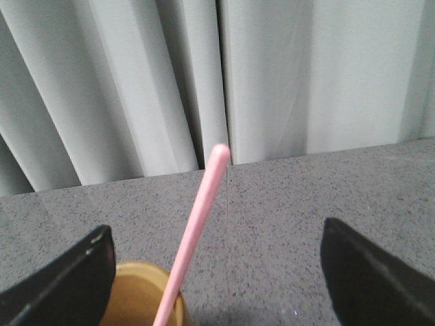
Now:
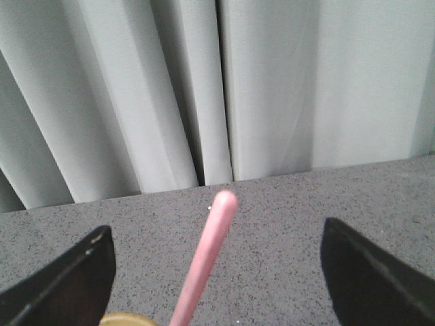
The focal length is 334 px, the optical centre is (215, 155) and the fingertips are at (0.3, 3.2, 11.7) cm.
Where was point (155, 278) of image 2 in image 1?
[158, 250]
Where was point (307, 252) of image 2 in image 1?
[299, 226]
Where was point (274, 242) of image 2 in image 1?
[268, 217]
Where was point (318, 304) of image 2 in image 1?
[307, 270]
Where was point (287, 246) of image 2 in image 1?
[280, 221]
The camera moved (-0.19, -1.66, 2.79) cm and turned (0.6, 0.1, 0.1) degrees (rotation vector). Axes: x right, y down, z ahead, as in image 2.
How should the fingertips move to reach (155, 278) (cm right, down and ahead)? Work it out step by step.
Same point in image 1: (158, 250)
Lens distortion: small
Corrected for the turn = (158, 250) rotated by (-0.6, -0.1, -0.1) degrees = (157, 254)
Shift in y = 254 - 278 = -24 px
Pixels from centre = 254 - 155 = 99 px
Depth = (focal length × move down - pixels from centre × move ahead) / shift = (334 × (-1.66) - 99 × 2.79) / (-24) = (-554.44 - 276.21) / (-24) = -830.65 / (-24) = 34.6 cm
Right of the camera = (x - centre x) × depth / focal length = (155 - 215) × 34.6 / 334 = -6.2 cm
Down from the camera = (y - centre y) × depth / focal length = (278 - 155) × 34.6 / 334 = 12.7 cm
From the fingertips = (right, down, depth) - fingertips = (-6.2, 12.7, 34.6) - (0.3, 3.2, 11.7) = (-6.5, 9.5, 22.9) cm
If I closed now, would that point be between the fingertips? no
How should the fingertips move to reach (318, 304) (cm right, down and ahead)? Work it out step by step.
Same point in image 1: (307, 270)
Lens distortion: small
Corrected for the turn = (307, 270) rotated by (-0.6, -0.1, -0.1) degrees = (307, 274)
Shift in y = 274 - 304 = -30 px
Pixels from centre = 274 - 155 = 119 px
Depth = (focal length × move down - pixels from centre × move ahead) / shift = (334 × (-1.66) - 119 × 2.79) / (-30) = (-554.44 - 332.01) / (-30) = -886.45 / (-30) = 29.5 cm
Right of the camera = (x - centre x) × depth / focal length = (318 - 215) × 29.5 / 334 = 9.1 cm
Down from the camera = (y - centre y) × depth / focal length = (304 - 155) × 29.5 / 334 = 13.2 cm
From the fingertips = (right, down, depth) - fingertips = (9.1, 13.2, 29.5) - (0.3, 3.2, 11.7) = (8.8, 10.0, 17.8) cm
If I closed now, would that point be between the fingertips? no
